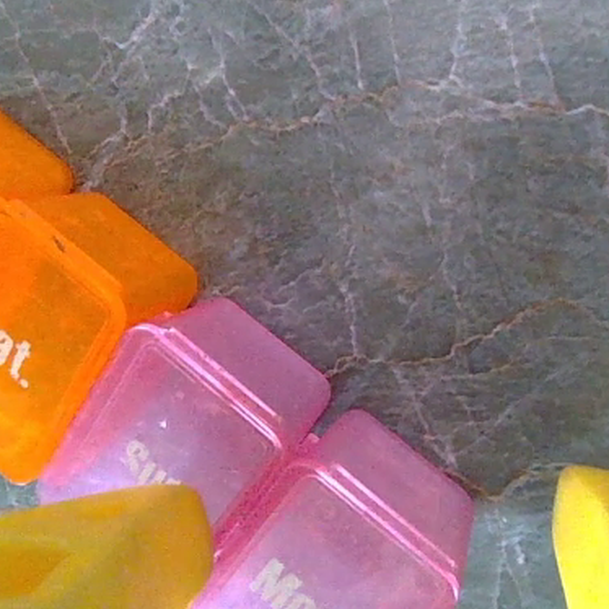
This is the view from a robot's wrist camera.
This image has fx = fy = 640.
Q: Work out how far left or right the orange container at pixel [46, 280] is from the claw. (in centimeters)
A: 4.6 to the left
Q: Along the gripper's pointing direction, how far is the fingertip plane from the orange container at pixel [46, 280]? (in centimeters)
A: 1.0
